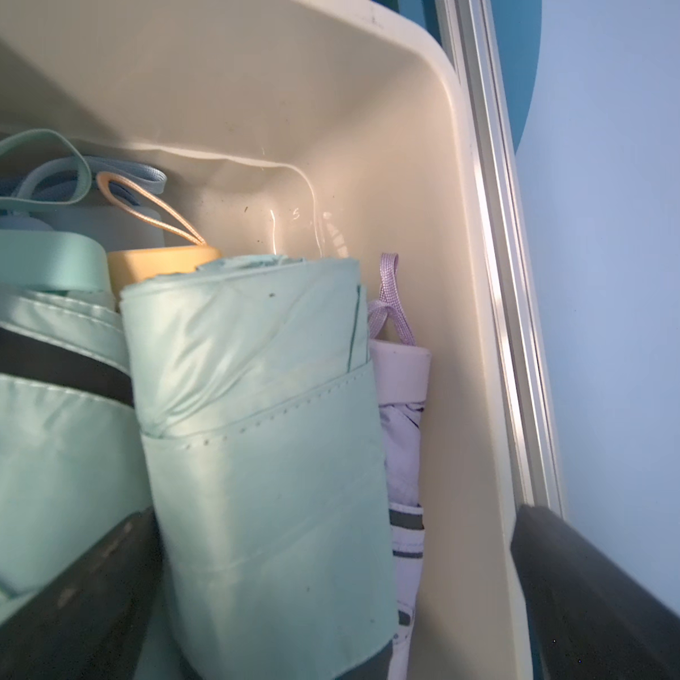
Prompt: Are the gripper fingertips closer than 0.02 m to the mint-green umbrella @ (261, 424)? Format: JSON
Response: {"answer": false}

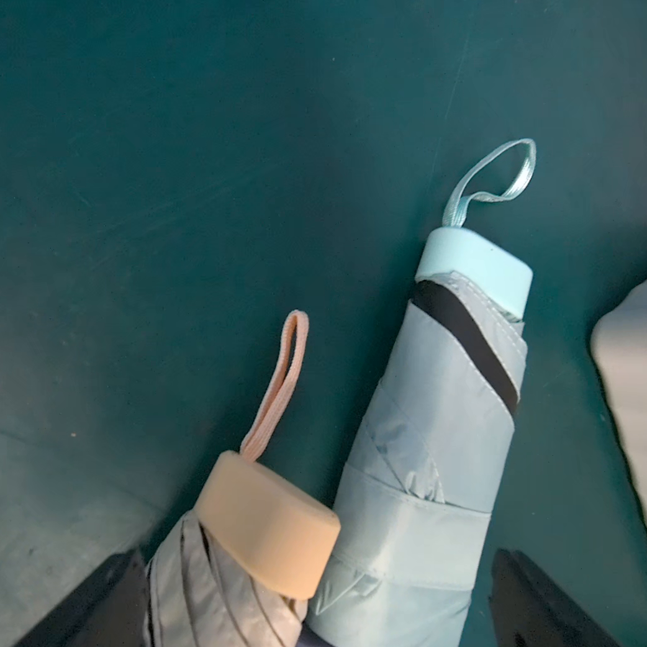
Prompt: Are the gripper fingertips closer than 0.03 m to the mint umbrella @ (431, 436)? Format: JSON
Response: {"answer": false}

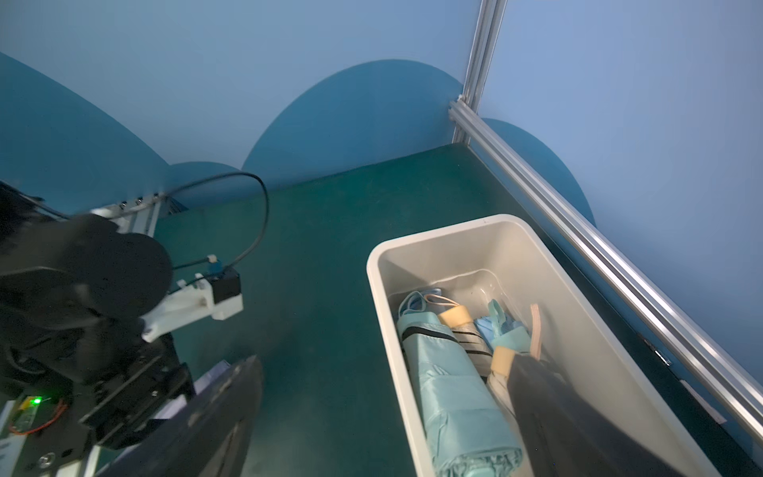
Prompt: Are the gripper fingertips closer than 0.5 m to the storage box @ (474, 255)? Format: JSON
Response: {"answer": true}

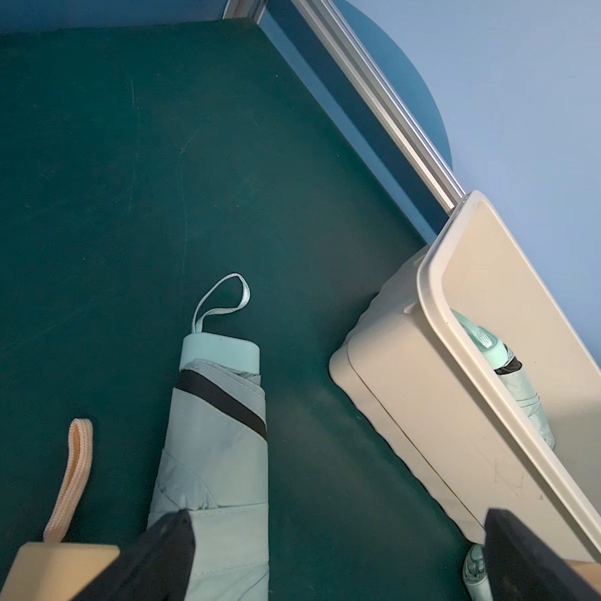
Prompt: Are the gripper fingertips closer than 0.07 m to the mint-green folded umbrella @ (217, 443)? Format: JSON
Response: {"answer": false}

